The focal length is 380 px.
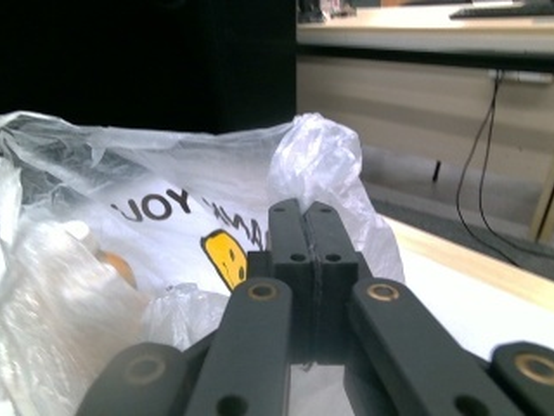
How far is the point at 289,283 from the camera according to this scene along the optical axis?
0.082m

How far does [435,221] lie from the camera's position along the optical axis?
5.414 feet

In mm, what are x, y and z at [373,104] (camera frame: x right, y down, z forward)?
(412, -444, 1629)

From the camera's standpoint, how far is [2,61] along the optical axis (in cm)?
109.5

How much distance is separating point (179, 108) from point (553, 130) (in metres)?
1.379

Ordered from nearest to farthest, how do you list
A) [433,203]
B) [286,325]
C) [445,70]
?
[286,325], [445,70], [433,203]

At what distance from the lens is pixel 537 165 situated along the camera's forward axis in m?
1.334

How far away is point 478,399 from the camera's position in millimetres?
48

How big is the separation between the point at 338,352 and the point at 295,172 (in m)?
0.073

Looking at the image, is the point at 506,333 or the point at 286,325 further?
the point at 506,333

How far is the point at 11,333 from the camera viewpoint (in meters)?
0.138

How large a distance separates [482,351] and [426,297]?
70 mm

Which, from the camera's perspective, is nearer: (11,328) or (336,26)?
(11,328)

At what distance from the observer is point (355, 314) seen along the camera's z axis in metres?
0.070

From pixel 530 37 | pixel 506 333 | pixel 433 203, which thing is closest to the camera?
pixel 506 333

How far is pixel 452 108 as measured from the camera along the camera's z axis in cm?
142.3

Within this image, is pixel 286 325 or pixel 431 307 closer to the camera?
pixel 286 325

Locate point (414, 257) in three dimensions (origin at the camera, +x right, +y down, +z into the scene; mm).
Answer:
(159, 57, 440)

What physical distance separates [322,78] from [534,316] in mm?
1530

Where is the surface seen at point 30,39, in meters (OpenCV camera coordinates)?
(-0.762, -0.522, 1.130)

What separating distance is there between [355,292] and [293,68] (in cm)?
140.7

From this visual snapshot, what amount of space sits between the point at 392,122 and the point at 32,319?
1633mm

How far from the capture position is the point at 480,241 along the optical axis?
1504mm
